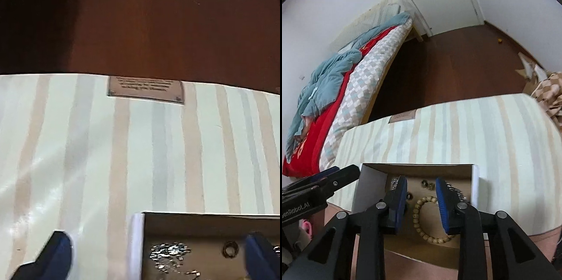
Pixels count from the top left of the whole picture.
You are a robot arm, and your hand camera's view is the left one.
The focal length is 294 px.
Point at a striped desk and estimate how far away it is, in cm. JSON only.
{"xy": [40, 176], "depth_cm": 22.7}
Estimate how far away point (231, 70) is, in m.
0.924
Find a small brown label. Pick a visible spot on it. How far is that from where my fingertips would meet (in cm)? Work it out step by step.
Where the fingertips would meet: at (156, 233), depth ≈ 13.1 cm
Small brown label: at (146, 89), depth ≈ 27.7 cm
Ahead = object depth - fingertip depth = 27.7 - 13.1 = 14.6 cm
Right of the fingertips ≈ -1.0 cm
Down from the fingertips ≈ -10.0 cm
Distance = √(ahead² + right² + down²) = √(14.6² + (-1.0)² + (-10.0)²) = 17.7 cm
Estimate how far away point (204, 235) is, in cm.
22.2
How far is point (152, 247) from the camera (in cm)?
21.8
